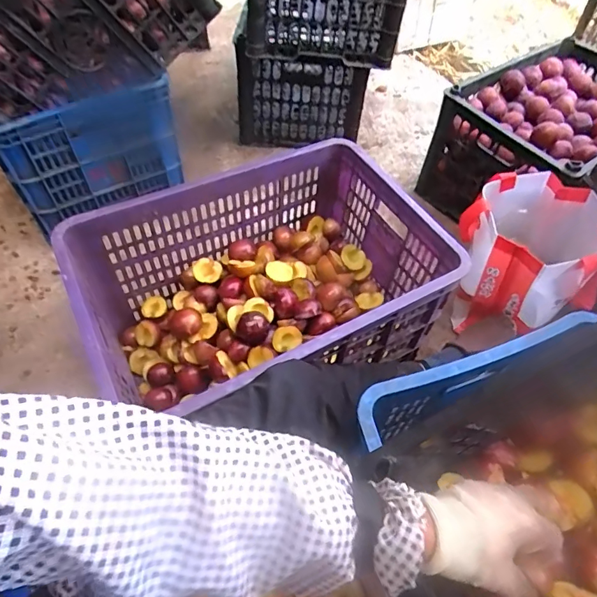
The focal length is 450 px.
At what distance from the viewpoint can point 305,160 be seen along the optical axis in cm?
79.3

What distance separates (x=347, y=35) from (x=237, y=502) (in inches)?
42.75

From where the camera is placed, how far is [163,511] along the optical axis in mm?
273

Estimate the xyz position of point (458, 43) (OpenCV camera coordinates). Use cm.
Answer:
(61.1, -97.5, 170.4)

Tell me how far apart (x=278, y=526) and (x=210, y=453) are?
76 mm

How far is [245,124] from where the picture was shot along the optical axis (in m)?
1.25

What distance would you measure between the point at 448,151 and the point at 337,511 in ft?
3.14

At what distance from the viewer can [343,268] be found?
84.0cm

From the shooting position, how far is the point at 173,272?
833mm

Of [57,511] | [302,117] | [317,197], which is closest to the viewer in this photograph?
[57,511]

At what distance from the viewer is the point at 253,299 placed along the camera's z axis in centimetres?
76.9

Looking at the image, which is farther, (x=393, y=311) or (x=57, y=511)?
(x=393, y=311)

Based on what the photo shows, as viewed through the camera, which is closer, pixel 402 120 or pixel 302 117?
pixel 302 117

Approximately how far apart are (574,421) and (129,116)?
936 mm

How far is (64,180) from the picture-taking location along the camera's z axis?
0.92 meters

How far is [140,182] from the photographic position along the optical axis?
100.1 cm

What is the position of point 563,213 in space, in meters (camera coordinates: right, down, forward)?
(0.490, -0.156, 0.824)

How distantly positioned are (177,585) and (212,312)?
569mm

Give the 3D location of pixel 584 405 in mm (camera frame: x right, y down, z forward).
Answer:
(330, 123, 514)

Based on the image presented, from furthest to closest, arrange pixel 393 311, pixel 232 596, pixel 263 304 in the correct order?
pixel 263 304 > pixel 393 311 > pixel 232 596

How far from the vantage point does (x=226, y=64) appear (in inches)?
58.74

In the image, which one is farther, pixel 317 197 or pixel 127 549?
pixel 317 197

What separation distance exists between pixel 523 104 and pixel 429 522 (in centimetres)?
97.8
